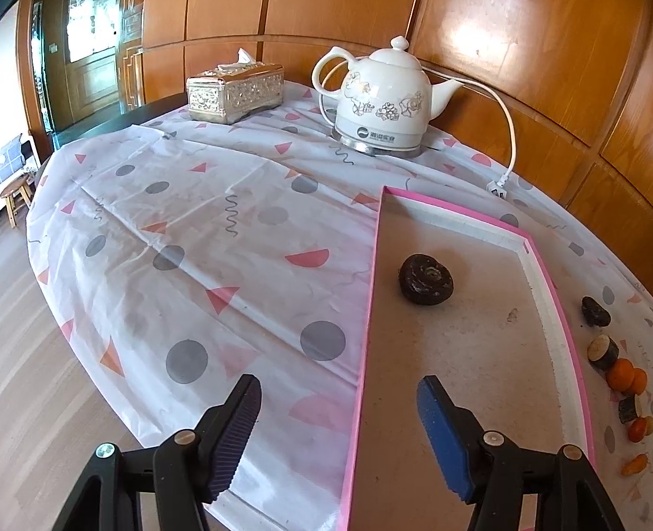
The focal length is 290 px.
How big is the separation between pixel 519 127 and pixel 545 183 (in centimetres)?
11.4

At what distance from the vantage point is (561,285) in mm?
289

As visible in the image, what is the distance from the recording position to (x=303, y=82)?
0.597 metres

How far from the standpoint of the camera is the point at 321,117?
510 millimetres

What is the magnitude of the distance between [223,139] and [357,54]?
0.337 m

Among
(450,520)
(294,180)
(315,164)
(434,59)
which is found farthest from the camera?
(434,59)

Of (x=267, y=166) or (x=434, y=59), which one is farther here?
(x=434, y=59)

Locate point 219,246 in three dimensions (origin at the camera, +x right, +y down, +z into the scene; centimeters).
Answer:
(-9.4, -1.8, 24.6)

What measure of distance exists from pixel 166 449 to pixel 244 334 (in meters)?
0.129

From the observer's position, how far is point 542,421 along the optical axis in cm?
15.7

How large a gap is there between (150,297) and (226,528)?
0.578 ft

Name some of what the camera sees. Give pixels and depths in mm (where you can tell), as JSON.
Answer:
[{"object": "pink-rimmed tray", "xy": [378, 275]}, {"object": "white electric kettle", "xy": [383, 102], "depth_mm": 367}, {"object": "silver tissue box", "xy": [235, 91], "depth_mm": 440}]

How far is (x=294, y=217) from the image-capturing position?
0.287 m

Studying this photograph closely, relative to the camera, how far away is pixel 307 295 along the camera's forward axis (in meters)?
0.219

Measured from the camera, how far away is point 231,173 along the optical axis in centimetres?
33.8

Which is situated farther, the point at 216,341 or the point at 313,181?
the point at 313,181

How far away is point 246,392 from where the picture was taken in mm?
95

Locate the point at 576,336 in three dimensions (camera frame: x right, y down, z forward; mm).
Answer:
(285, 71, 234)
